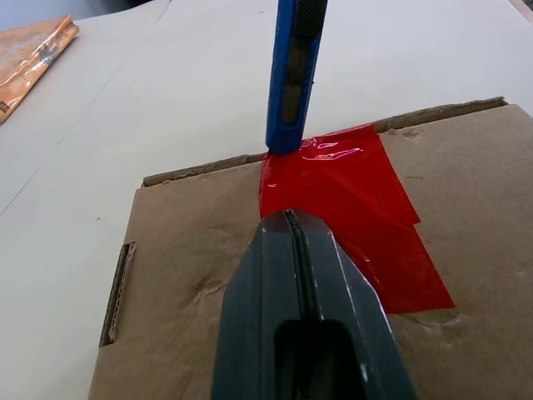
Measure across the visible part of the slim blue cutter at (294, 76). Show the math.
Real size ≈ 1.3 cm
Endpoints: (270, 74), (312, 78)
Apparent size = √((312 - 270)² + (78 - 74)²) = 42 px
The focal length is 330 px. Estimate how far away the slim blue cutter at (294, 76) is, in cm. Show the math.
Depth = focal length · real size / apparent size = 330 · 1.3 / 42 = 10.2 cm
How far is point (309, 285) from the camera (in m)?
0.060
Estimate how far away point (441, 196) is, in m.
0.105
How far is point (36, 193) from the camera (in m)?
0.234
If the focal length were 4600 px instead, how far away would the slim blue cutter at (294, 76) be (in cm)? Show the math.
Depth = focal length · real size / apparent size = 4600 · 1.3 / 42 = 142.4 cm
